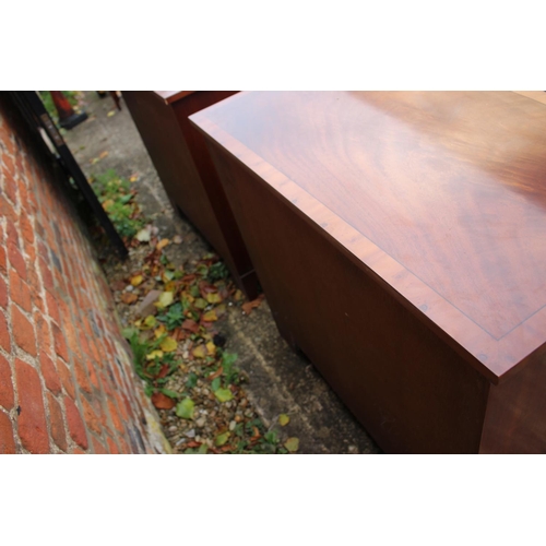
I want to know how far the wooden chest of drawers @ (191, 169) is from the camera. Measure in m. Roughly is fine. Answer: 2.3 m
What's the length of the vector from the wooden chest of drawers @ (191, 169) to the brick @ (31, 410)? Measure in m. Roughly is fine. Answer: 1.0 m
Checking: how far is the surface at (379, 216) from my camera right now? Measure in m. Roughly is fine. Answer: 1.4 m
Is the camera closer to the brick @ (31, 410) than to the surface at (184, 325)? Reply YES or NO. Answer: YES
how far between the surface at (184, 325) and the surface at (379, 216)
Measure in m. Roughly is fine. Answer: 1.1 m
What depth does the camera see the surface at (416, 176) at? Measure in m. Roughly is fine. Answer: 1.5 m
